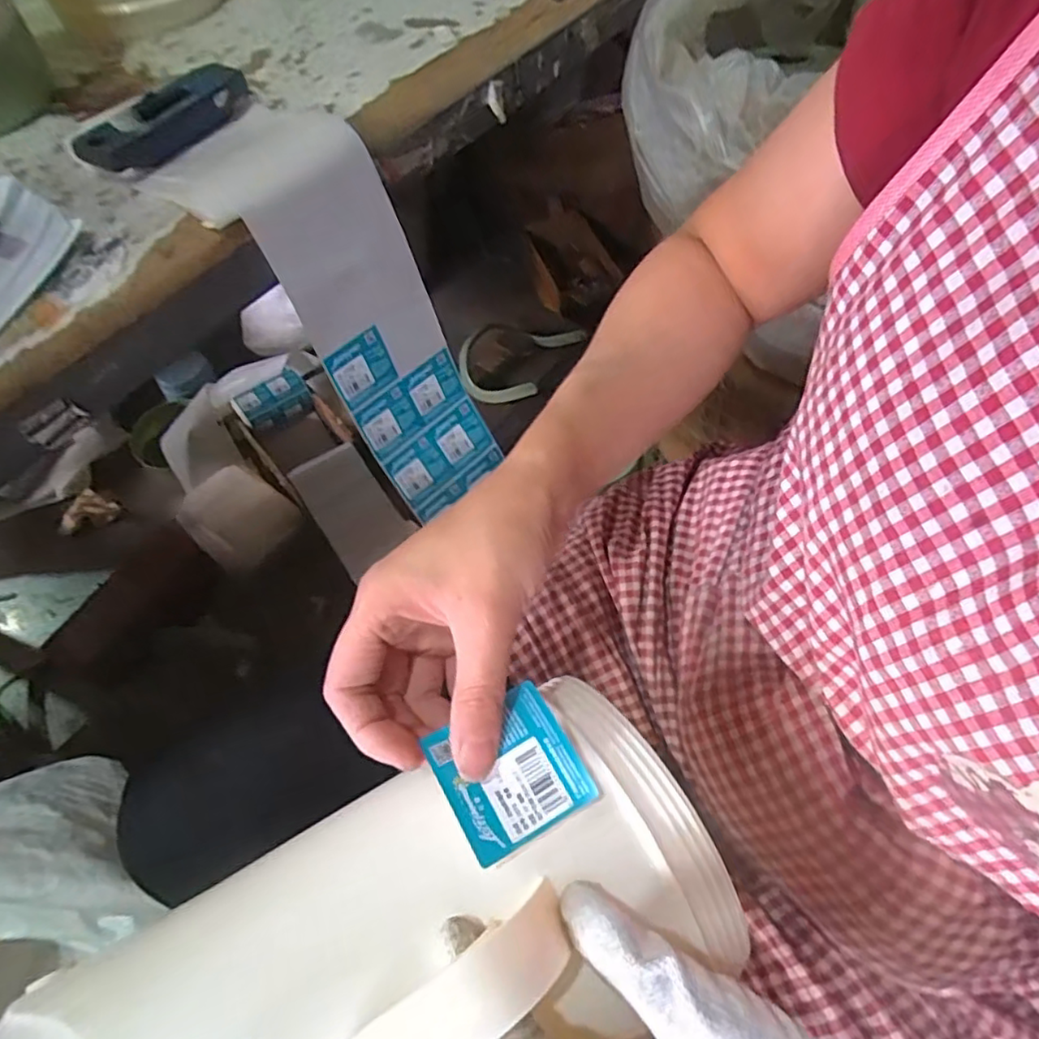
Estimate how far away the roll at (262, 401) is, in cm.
107.4
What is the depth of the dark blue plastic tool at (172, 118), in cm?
45.7
